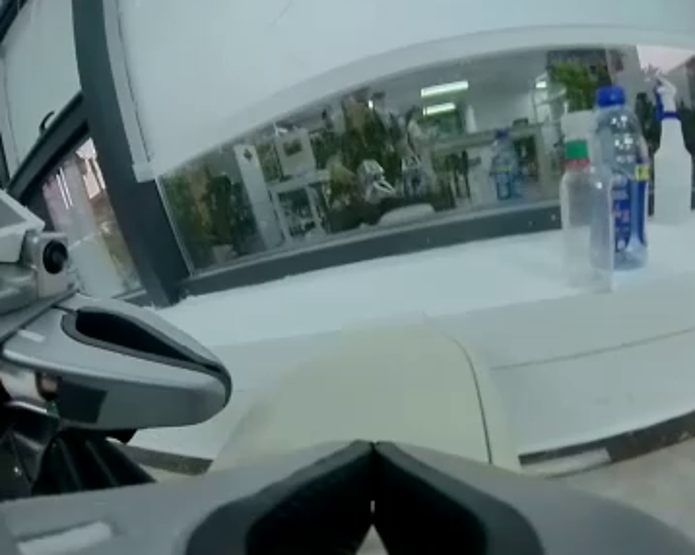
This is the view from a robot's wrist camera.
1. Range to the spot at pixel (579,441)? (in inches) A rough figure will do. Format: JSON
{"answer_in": 14}
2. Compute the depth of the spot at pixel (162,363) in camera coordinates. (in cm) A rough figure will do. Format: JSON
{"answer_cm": 12}
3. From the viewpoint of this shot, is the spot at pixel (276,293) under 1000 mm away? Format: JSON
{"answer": true}
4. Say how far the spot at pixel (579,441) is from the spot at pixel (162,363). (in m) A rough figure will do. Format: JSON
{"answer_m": 0.56}
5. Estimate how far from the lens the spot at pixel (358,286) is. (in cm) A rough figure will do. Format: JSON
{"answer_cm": 51}
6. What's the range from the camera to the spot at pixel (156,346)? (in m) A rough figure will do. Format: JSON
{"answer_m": 0.15}
